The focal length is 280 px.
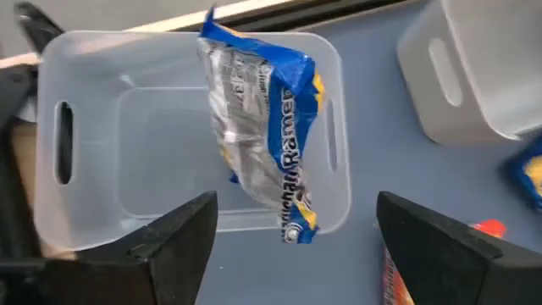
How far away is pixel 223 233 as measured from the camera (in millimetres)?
261

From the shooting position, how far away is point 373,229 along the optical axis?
274 mm

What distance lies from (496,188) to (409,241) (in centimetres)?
28.7

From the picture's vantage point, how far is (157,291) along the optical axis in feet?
0.205

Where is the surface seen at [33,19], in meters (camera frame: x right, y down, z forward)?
(-0.198, -0.112, 0.225)

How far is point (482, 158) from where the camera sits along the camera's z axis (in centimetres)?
29.4

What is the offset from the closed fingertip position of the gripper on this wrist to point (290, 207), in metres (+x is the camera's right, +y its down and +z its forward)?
(-0.001, 0.009, 0.041)

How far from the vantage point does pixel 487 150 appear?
0.970 feet

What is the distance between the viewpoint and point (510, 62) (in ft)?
1.015

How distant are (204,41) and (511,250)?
0.162 meters

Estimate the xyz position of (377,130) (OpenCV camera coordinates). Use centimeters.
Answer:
(10.8, -2.6, 28.5)

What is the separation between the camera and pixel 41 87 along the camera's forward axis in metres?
0.173

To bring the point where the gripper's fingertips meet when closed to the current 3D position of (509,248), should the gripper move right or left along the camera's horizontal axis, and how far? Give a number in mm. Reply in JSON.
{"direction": "right", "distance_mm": 44}

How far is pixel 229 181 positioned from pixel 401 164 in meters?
0.178

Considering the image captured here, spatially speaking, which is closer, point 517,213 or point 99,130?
point 99,130

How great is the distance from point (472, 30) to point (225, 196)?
32.9 cm

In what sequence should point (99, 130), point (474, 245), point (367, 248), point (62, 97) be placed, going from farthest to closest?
point (367, 248), point (99, 130), point (62, 97), point (474, 245)

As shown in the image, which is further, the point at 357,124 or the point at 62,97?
the point at 357,124

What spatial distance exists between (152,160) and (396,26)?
291 mm

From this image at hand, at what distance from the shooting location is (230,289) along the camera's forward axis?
0.255 m

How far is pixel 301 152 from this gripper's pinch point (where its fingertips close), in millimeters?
31

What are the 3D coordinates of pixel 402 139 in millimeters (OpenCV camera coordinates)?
(136, -17, 287)

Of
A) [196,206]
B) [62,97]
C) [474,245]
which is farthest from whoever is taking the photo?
[62,97]

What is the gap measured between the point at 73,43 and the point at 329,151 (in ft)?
0.738

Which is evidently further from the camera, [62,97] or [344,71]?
[344,71]

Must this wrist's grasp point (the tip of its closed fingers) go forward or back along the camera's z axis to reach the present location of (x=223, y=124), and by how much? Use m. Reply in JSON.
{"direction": "forward", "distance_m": 0.048}

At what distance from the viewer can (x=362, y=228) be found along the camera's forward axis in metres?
0.273
